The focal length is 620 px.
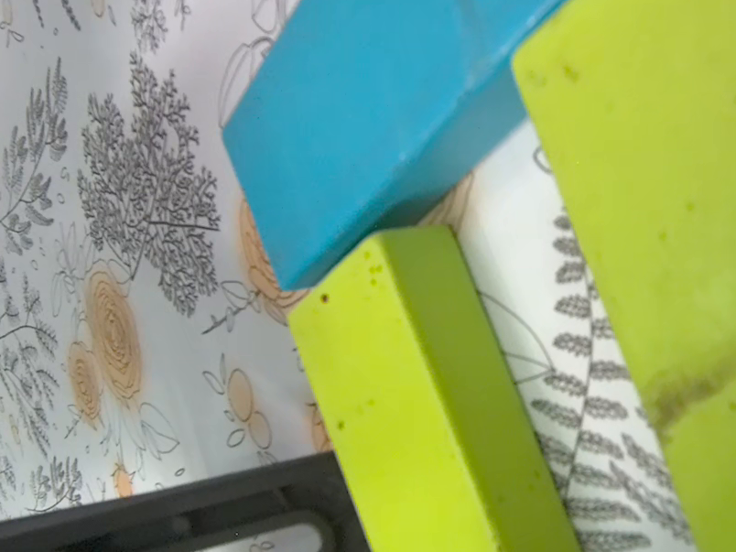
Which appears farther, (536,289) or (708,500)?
(536,289)

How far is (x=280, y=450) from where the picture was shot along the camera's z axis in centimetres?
15.3

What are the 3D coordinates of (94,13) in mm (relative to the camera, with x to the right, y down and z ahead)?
(-66, -62, 193)

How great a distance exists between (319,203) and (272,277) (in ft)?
0.16

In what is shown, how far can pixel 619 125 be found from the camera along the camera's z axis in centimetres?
5.6

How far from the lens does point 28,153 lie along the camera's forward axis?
0.842 ft

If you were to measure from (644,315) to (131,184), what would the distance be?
164mm

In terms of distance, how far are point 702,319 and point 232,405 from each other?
0.440 ft

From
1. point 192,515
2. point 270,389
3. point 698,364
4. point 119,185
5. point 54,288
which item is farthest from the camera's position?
point 54,288

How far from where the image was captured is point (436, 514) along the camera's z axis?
87 mm

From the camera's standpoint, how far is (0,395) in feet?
1.18

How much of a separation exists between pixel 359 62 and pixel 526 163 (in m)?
0.03

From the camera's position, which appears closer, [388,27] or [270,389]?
[388,27]

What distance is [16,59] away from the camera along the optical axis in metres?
0.25

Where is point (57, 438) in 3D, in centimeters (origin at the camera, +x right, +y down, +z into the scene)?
(-12.0, 6.4, 29.6)

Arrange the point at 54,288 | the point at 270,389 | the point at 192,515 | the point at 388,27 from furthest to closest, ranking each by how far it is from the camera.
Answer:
the point at 54,288, the point at 270,389, the point at 192,515, the point at 388,27

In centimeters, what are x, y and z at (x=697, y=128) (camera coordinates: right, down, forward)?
(2.9, -1.2, 5.0)

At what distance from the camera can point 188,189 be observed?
0.548 ft

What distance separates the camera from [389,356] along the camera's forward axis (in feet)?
0.29

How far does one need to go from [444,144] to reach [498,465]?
0.134ft

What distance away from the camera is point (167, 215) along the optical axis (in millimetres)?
179

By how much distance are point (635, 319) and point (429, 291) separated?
0.04 meters

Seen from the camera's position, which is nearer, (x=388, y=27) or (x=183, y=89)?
(x=388, y=27)
